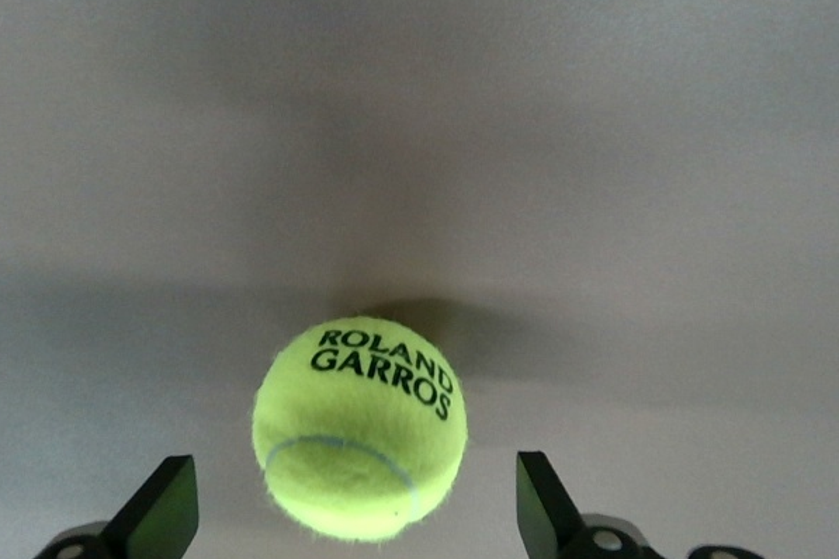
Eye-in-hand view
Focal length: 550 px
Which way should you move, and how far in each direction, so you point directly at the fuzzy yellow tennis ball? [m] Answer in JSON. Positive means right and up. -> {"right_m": 0.00, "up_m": 0.02}
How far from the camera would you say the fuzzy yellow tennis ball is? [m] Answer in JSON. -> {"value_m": 0.14}
